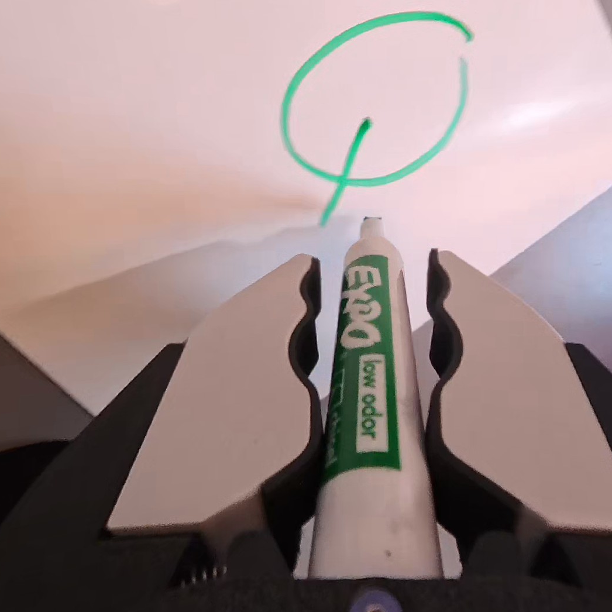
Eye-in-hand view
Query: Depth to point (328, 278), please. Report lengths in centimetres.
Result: 17.7
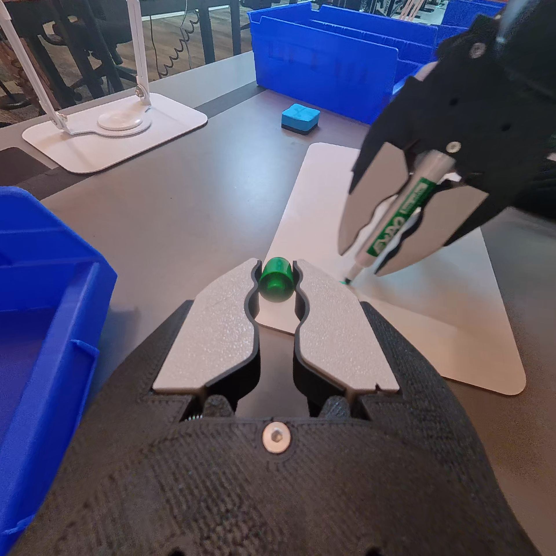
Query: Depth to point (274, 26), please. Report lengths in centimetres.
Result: 39.5
